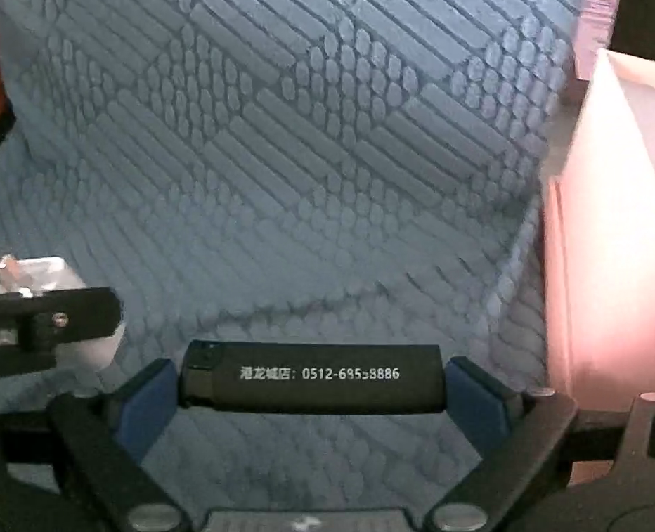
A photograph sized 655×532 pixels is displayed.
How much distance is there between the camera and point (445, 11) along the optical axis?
23.6 cm

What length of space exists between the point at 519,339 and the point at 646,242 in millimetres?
108

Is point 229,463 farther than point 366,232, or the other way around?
point 366,232

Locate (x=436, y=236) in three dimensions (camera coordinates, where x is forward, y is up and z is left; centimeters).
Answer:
(30.1, 1.7, -6.3)

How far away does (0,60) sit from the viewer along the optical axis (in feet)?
0.94

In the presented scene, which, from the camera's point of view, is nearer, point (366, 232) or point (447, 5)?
point (447, 5)

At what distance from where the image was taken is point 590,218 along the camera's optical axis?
221 mm

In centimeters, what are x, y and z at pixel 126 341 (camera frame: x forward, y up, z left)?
(26.1, -4.1, 10.6)

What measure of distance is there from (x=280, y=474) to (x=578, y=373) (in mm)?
138

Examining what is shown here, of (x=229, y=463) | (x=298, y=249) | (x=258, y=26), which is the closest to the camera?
(x=229, y=463)

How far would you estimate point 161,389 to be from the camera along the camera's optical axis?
0.373ft

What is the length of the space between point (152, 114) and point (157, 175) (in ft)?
0.13

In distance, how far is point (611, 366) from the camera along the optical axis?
0.17 metres

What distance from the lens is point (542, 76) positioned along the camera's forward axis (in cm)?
24.8

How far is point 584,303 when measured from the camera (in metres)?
0.21

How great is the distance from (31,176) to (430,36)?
27.2cm

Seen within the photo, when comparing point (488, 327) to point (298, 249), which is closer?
point (488, 327)

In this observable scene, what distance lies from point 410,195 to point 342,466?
168mm

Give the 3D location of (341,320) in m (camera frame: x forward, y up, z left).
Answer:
(0.268, -0.028, -0.007)

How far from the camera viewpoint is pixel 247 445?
8.99 inches

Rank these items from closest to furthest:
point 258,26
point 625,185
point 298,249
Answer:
1. point 625,185
2. point 258,26
3. point 298,249

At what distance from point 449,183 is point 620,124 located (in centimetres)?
12.7

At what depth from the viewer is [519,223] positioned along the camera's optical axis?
0.987 ft
